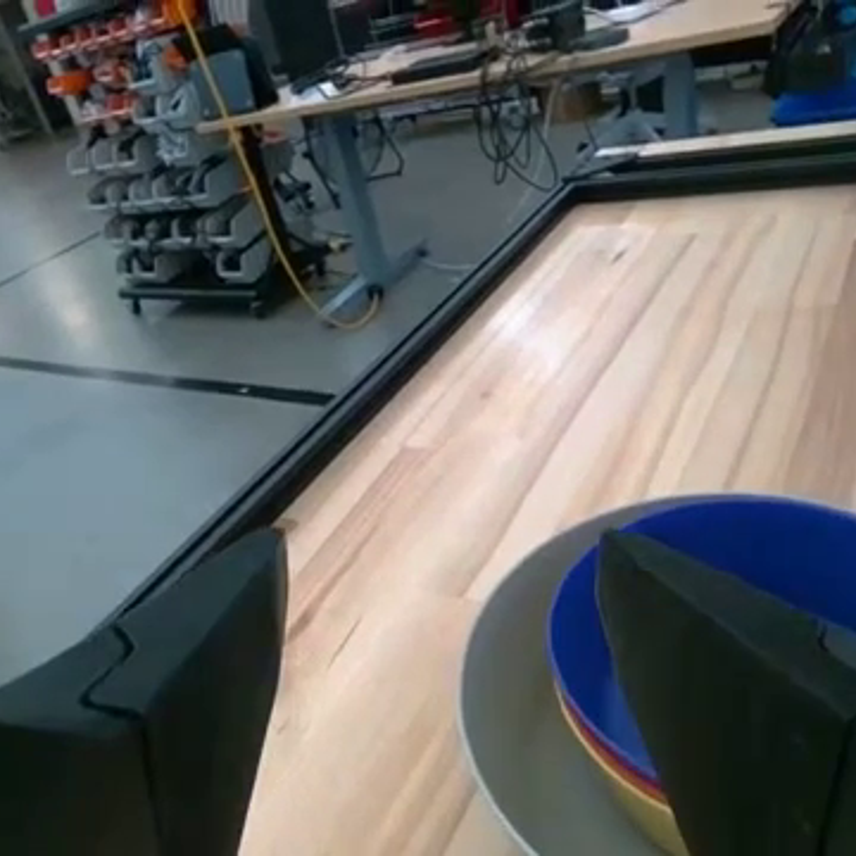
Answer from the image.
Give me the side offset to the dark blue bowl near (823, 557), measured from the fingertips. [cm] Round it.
13 centimeters right
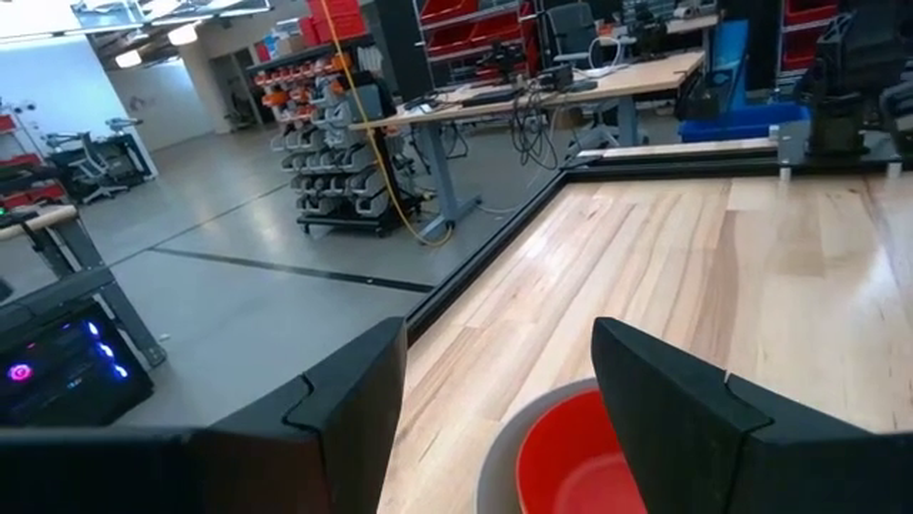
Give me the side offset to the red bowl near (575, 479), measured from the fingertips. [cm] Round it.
6 centimeters right
